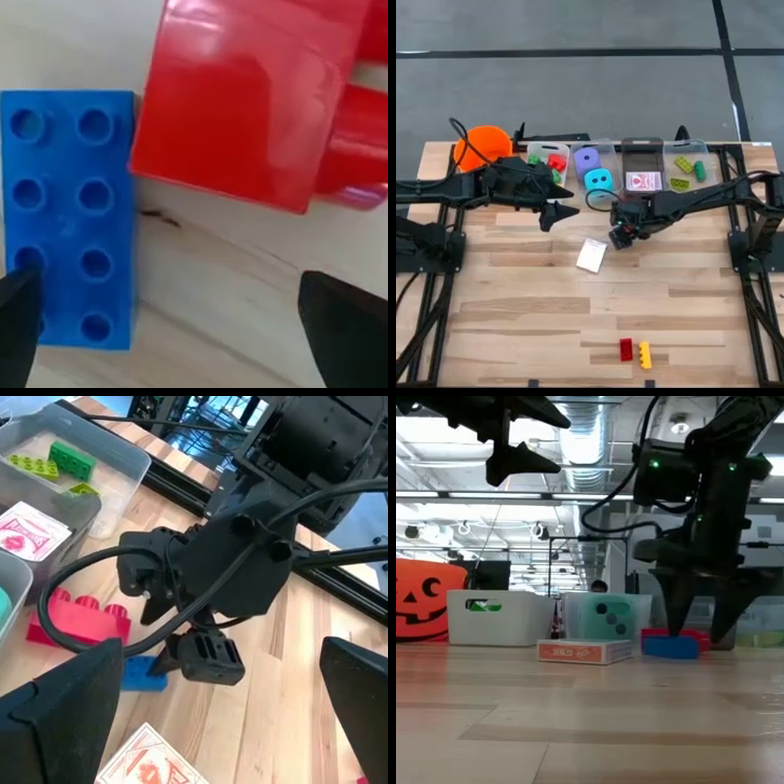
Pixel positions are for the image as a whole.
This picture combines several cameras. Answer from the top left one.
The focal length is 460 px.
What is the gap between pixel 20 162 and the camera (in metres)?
0.101

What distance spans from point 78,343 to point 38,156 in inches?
1.80

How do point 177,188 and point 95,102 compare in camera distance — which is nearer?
point 95,102

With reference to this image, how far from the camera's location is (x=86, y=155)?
3.98 inches

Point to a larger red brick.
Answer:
[284, 73]

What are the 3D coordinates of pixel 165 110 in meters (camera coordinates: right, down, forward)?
(-0.006, -0.016, 0.088)

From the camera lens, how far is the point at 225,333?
13.0cm

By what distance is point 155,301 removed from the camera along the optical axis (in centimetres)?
12.8

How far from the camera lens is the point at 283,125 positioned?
9.0 centimetres

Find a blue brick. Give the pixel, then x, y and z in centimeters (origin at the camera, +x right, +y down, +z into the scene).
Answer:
[69,228], at (-2.9, 0.8, 10.3)

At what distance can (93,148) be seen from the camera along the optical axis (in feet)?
0.330

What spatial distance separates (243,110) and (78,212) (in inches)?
1.72

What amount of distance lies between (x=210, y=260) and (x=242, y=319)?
0.064 feet

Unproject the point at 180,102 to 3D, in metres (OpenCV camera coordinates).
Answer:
(-0.003, -0.017, 0.088)

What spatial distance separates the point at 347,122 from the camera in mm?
91

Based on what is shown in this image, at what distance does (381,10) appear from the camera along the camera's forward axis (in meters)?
0.092

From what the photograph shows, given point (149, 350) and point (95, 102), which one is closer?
point (95, 102)

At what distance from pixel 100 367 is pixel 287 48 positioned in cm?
10.0

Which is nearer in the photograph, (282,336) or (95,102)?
(95,102)
